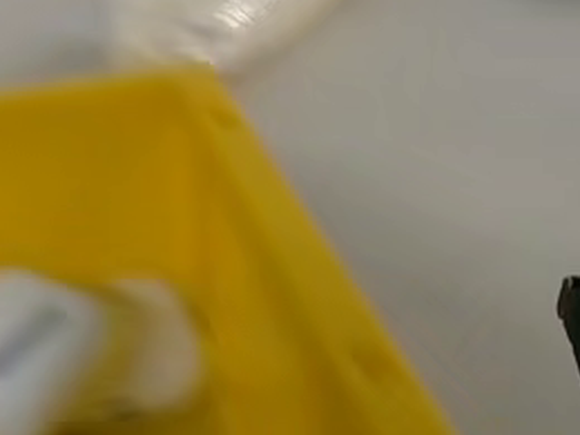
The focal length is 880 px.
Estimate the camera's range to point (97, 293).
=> About 23 cm from the camera.
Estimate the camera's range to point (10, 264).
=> About 25 cm from the camera.
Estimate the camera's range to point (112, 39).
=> About 41 cm from the camera.
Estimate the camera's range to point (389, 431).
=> About 14 cm from the camera.
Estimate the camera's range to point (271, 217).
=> About 19 cm from the camera.
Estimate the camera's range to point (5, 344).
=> About 21 cm from the camera.
